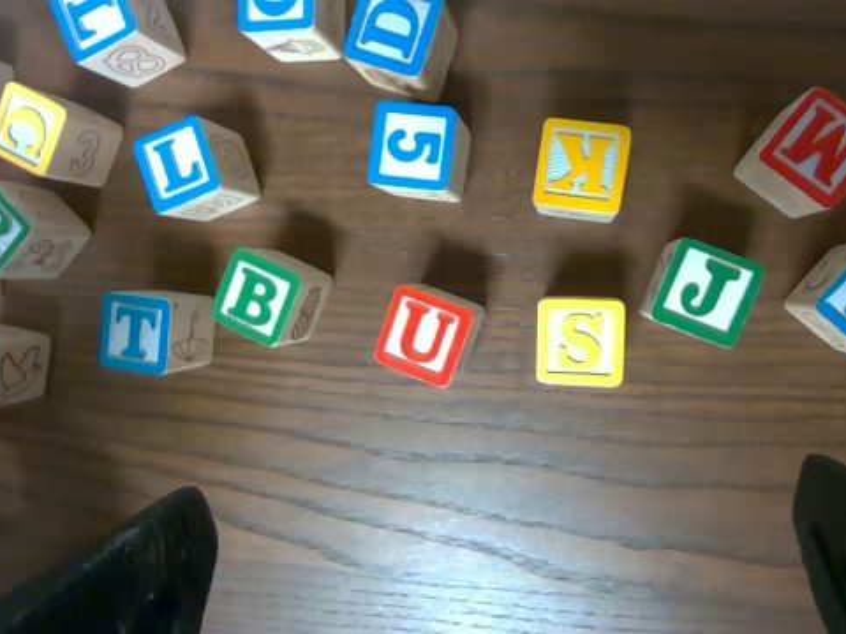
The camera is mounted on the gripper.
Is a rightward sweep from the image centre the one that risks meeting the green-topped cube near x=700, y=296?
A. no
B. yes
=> B. yes
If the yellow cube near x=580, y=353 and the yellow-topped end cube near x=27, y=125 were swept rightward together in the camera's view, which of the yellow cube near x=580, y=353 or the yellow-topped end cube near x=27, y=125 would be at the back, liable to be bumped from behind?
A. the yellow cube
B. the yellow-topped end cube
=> B. the yellow-topped end cube
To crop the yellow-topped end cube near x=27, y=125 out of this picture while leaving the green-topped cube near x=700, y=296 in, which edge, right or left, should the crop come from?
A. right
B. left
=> B. left
